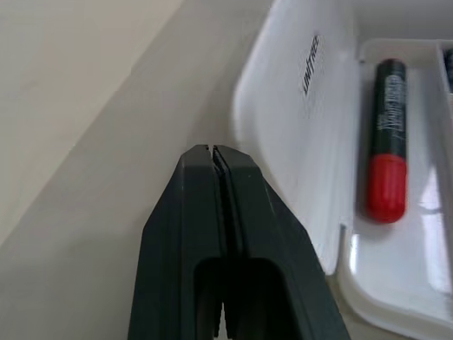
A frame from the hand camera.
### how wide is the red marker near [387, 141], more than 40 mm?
No.

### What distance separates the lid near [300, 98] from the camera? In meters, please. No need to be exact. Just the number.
0.15

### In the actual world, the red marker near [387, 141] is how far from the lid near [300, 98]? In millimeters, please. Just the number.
58

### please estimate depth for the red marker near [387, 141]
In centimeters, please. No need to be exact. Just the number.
17

